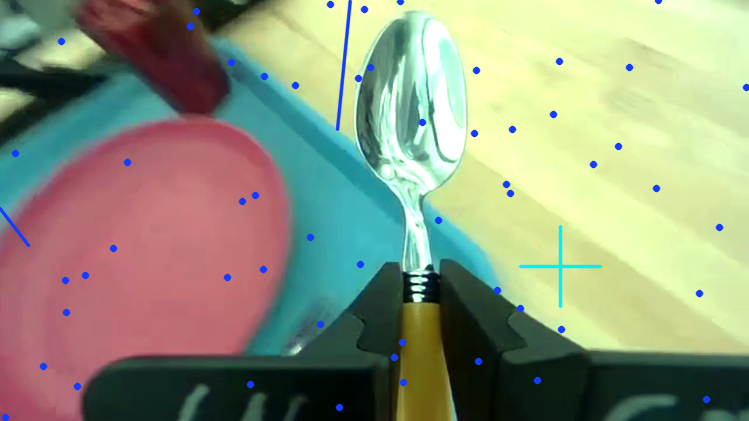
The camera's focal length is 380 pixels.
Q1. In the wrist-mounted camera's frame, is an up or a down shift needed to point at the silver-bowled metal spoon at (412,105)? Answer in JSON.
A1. {"value": "up"}

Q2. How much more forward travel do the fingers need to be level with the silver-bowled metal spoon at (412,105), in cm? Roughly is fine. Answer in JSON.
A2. {"value_cm": 2}

